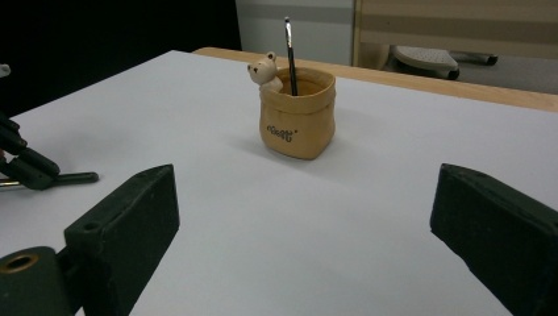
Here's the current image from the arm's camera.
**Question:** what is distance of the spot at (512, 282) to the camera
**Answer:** 6.9 centimetres

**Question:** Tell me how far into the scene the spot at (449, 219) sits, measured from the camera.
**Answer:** 8.9 centimetres

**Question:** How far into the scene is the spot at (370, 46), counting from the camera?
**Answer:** 160.8 centimetres

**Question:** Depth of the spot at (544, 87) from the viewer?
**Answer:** 150.1 centimetres

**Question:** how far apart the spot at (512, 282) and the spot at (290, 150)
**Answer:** 24.1 centimetres

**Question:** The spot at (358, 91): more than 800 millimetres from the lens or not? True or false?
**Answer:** false

